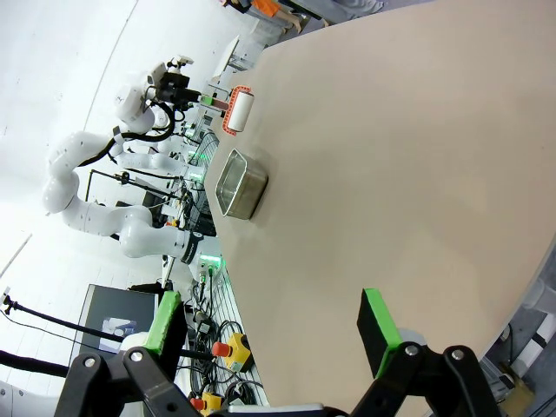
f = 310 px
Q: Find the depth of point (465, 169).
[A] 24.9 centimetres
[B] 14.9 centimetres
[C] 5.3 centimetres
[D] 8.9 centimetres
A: [A]
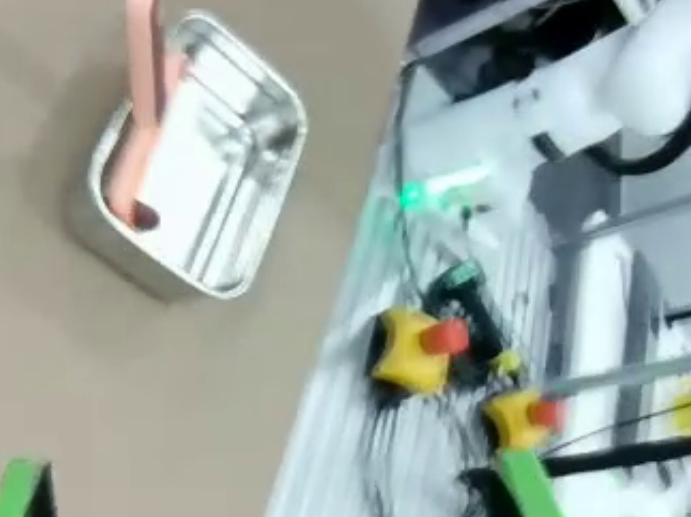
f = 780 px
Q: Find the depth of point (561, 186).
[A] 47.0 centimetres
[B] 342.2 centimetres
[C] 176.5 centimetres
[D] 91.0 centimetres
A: [C]
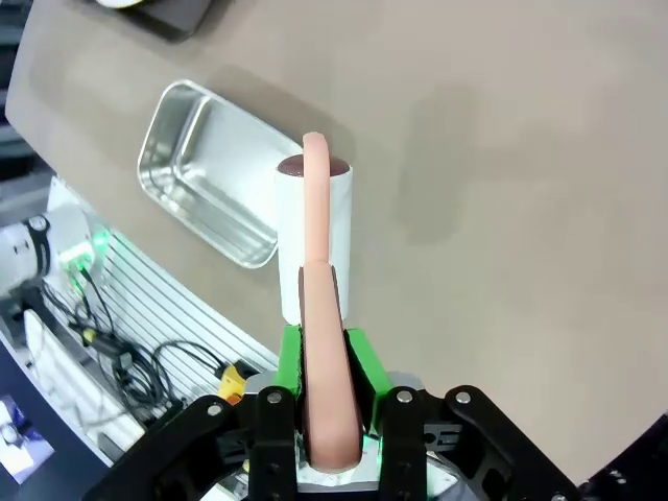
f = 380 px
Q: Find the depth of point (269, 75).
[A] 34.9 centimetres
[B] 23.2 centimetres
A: [A]
